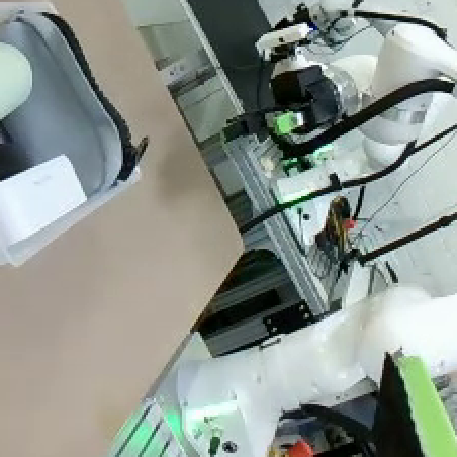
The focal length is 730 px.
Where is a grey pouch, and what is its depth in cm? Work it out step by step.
Pixel: (67, 116)
Opposite edges: (5, 25), (102, 191)
Span in pixels = √((102 - 5)² + (191 - 25)²) = 192 px
Physical span ≈ 18.5 cm
Distance = focal length · physical span / span in pixels = 730 · 18.5 / 192 = 70.3 cm
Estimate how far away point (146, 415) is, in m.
0.958
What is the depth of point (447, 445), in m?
0.103
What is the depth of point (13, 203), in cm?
55.3
